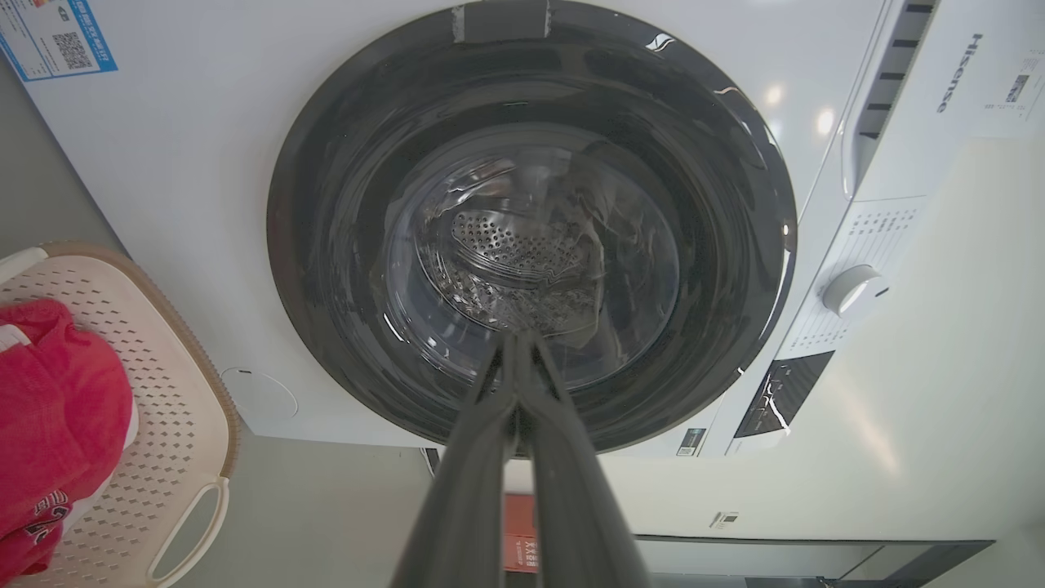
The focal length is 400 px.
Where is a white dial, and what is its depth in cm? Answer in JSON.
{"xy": [854, 292], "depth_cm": 38.7}
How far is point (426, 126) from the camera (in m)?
0.315
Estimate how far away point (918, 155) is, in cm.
31.1
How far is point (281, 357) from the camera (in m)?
0.510
